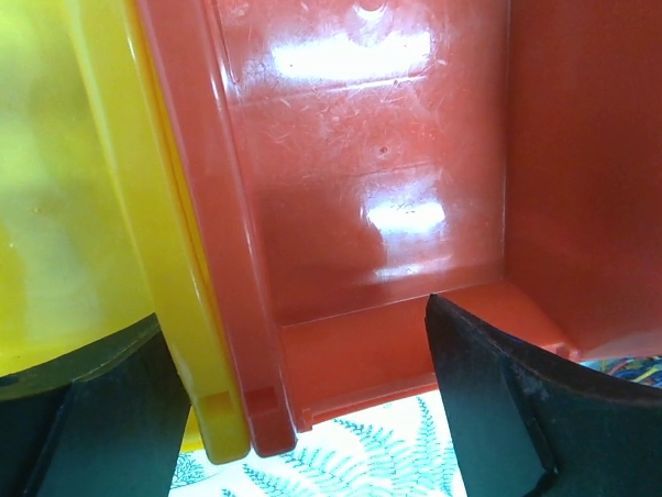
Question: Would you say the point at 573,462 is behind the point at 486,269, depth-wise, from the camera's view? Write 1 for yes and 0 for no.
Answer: 0

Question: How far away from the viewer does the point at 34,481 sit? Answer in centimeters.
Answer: approx. 6.1cm

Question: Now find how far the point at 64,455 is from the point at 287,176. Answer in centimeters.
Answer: approx. 10.9cm

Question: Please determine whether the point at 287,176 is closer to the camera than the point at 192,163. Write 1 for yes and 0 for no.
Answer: 0

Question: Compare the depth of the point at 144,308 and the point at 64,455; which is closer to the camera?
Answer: the point at 64,455

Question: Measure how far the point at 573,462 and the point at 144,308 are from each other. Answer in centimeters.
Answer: approx. 14.7cm

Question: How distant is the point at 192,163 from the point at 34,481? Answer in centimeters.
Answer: approx. 5.8cm

